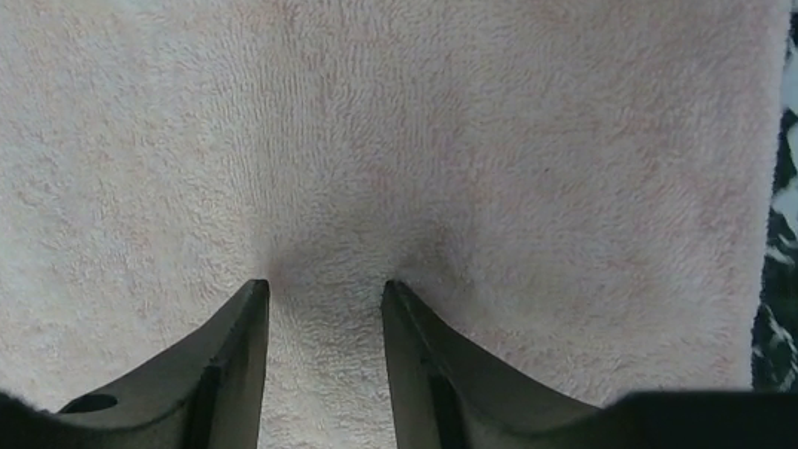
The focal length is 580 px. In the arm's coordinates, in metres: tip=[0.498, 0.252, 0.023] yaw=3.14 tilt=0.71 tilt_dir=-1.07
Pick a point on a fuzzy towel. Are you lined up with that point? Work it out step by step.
Fuzzy towel: pixel (152, 84)
Where the gripper would land, going straight down: (337, 284)
Gap right in the image: about -0.054 m
Gap up in the image: about 0.053 m
Image right, in the arm's axes = (cos(yaw), sin(yaw)) = (cos(3.14), sin(3.14)) = (-1.000, 0.002)
Image up, in the arm's axes = (-sin(yaw), cos(yaw)) = (-0.002, -1.000)
Move = gap right * image right + gap up * image up = -0.054 * (-1.000, 0.002) + 0.053 * (-0.002, -1.000) = (0.054, -0.053) m
New position = tip + move = (0.498, 0.252) + (0.054, -0.053) = (0.552, 0.199) m
Distance to move = sqrt(0.054^2 + (-0.053)^2) = 0.076 m
Lined up (within 0.02 m)? 0.076 >= 0.02, so no
